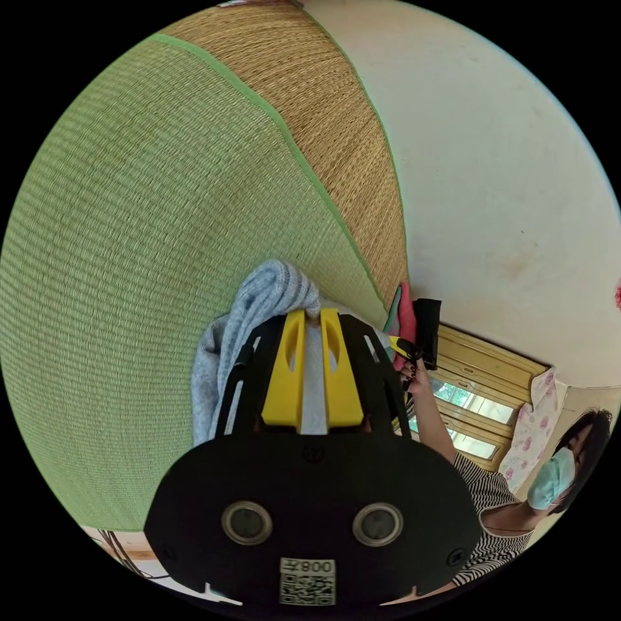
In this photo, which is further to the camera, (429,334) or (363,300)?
(429,334)

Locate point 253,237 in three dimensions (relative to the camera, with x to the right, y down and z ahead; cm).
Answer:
(-6.0, -8.1, 16.7)

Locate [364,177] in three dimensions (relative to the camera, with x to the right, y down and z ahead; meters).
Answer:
(0.097, -0.265, 0.275)

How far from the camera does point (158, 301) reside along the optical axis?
115 mm

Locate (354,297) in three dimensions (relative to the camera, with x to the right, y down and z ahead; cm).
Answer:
(9.3, -4.6, 40.6)

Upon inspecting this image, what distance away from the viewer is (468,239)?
1.432 ft

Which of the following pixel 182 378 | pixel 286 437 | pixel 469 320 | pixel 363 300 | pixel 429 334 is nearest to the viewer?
pixel 286 437

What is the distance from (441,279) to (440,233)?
1.201ft

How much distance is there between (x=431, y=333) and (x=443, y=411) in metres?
1.12

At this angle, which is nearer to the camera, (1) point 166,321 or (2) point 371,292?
(1) point 166,321

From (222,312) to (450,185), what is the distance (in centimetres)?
56.2

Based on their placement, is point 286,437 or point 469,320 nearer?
point 286,437

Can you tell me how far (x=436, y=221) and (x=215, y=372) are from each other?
680 mm

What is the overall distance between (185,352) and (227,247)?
10.9 cm

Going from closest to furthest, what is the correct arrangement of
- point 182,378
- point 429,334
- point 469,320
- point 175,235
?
point 175,235, point 182,378, point 429,334, point 469,320

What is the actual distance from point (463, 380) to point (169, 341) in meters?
1.86

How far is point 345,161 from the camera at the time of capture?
22.1cm

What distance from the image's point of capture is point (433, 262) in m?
0.69

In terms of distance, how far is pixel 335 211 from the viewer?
24.8 centimetres

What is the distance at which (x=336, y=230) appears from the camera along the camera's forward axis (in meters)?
0.27

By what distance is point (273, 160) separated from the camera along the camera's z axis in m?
0.14

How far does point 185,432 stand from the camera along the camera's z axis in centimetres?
16.8

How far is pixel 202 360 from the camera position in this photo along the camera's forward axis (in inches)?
6.17
